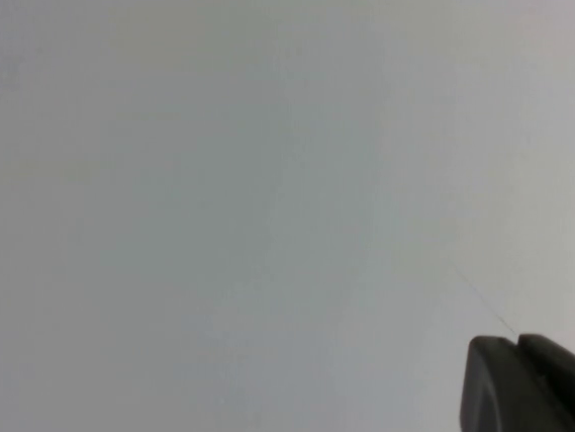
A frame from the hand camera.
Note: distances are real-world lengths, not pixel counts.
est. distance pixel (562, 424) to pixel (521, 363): 1.7 cm
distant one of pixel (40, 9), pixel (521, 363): Pixel (40, 9)
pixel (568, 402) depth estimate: 9.1 cm
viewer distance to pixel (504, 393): 8.9 cm
